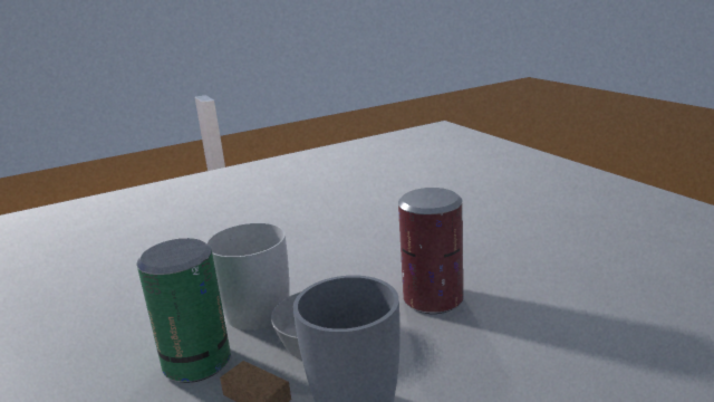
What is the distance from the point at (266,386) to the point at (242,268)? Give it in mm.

130

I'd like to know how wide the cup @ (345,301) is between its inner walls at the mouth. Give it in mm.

75

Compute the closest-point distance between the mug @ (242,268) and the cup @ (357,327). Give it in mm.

117

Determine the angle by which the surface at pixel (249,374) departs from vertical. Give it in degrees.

90

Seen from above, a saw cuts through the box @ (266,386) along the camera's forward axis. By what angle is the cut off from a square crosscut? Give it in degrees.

37

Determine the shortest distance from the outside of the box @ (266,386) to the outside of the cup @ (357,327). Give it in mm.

26

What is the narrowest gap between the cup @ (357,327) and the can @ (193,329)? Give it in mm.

102

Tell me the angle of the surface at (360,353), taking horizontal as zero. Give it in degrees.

88

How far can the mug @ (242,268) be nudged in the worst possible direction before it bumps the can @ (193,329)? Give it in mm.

23

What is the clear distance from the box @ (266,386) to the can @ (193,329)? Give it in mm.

26

